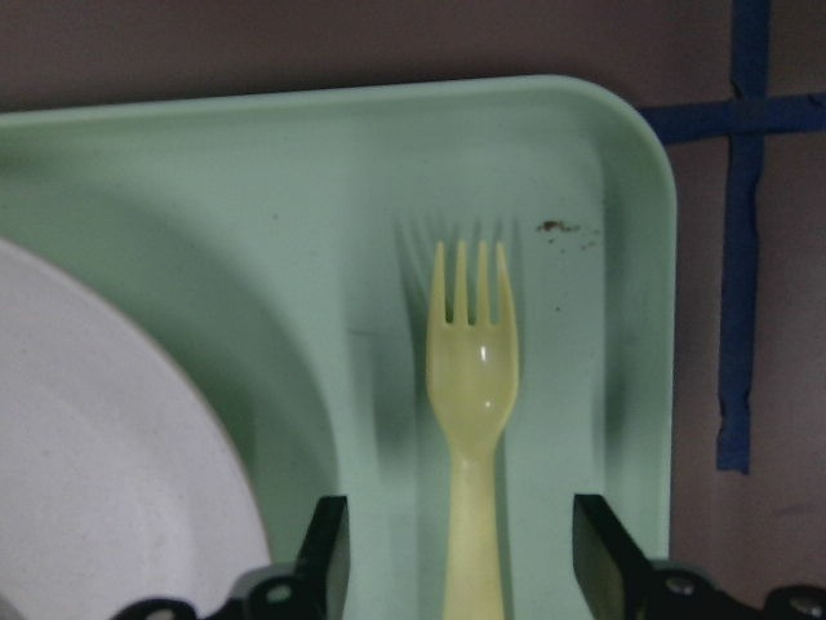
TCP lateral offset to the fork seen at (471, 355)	Right: 0.003 metres
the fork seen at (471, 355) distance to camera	0.162 metres
